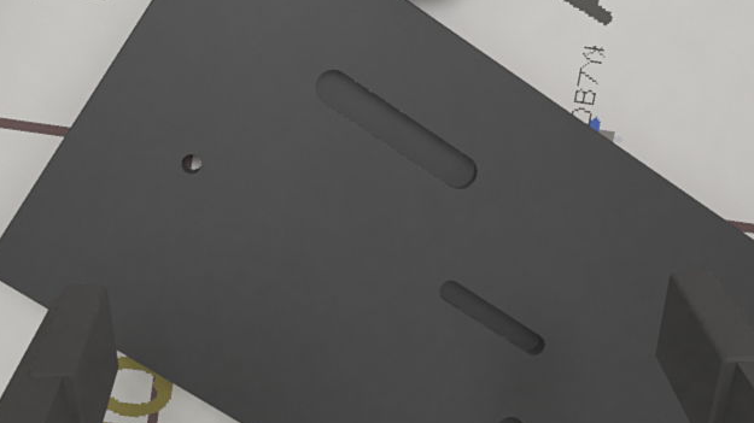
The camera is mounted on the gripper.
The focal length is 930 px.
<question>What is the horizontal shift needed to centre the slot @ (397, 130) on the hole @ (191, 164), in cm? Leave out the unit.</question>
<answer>5.2</answer>
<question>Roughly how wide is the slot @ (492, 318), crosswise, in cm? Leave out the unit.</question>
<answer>0.6</answer>
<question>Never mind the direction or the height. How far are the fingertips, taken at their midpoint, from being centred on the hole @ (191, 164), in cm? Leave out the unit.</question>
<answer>4.0</answer>
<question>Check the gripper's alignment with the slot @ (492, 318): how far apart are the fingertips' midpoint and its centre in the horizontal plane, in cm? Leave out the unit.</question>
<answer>4.8</answer>
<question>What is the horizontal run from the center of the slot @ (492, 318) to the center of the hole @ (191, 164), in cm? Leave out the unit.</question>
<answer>8.7</answer>
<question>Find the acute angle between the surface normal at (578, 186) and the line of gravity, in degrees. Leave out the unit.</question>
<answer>0</answer>
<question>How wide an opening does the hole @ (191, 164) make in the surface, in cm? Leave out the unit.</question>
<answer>0.5</answer>
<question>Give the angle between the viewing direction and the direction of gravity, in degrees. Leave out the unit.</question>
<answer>13</answer>
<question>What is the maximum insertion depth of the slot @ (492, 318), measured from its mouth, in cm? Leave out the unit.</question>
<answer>0.5</answer>
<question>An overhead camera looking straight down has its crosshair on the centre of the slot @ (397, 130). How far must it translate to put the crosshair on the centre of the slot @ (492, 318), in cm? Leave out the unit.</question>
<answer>5.5</answer>
